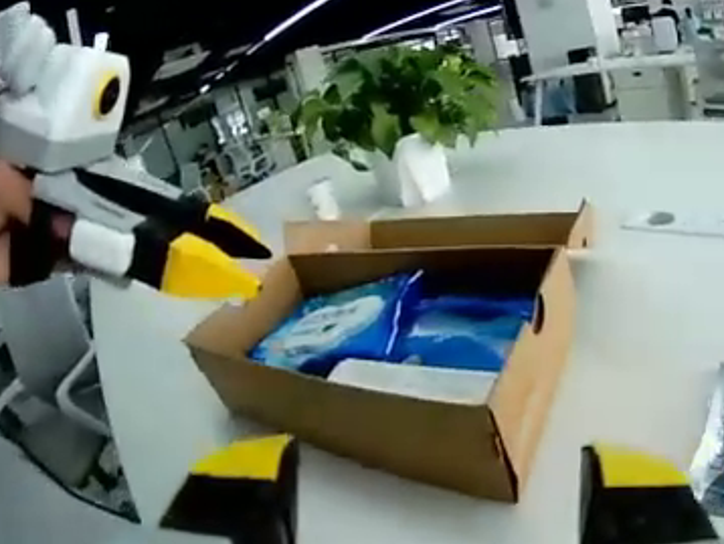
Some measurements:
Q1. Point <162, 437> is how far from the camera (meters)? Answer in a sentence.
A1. I'd say 0.38 m.

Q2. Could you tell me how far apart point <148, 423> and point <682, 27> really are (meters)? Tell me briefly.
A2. Just about 6.59 m.

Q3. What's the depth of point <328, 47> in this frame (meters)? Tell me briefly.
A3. Looks like 5.74 m.

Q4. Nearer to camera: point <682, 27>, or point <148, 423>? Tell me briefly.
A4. Point <148, 423>, it seems.

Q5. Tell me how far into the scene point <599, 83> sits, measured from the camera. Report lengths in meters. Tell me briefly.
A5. 3.80 m or so.

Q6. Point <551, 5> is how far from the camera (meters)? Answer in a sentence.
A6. It's 4.25 m away.

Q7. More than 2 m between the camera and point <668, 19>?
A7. yes

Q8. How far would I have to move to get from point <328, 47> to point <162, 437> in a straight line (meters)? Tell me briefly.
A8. Around 6.41 m.

